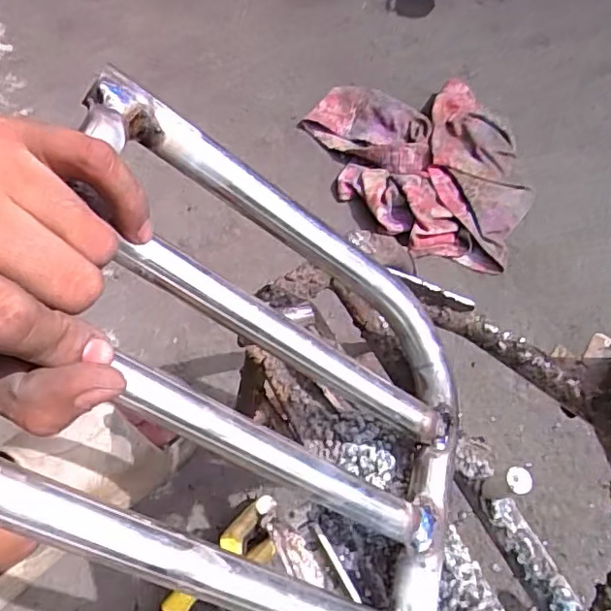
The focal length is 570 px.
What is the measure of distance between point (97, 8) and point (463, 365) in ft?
2.455

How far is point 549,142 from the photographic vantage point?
770mm

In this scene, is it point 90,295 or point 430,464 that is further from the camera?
point 430,464

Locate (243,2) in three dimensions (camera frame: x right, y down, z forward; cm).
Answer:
(-9.7, -47.6, 89.9)

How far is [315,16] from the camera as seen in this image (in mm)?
885

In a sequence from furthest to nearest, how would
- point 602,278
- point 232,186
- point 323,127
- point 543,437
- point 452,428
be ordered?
point 323,127 > point 602,278 > point 543,437 > point 452,428 > point 232,186

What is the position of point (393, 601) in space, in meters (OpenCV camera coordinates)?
(0.041, 0.138, 0.267)

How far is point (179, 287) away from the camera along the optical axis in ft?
0.798

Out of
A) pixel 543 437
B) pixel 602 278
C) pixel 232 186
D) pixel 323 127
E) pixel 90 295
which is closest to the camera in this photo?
pixel 90 295

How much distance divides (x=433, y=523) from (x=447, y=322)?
147 millimetres

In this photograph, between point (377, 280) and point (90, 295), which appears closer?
point (90, 295)

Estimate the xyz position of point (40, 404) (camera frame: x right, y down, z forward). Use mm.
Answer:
(-87, 32, 187)

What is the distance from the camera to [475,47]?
0.830m

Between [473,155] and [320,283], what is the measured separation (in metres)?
0.437

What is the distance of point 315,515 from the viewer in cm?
31.4

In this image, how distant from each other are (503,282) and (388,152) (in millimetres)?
214

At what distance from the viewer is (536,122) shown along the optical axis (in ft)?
2.552

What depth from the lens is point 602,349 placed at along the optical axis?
1.295ft

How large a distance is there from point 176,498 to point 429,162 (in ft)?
1.579

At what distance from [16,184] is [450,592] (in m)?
0.267

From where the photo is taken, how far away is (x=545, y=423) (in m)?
0.591

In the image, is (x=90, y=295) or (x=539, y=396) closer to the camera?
(x=90, y=295)

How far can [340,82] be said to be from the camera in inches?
32.02
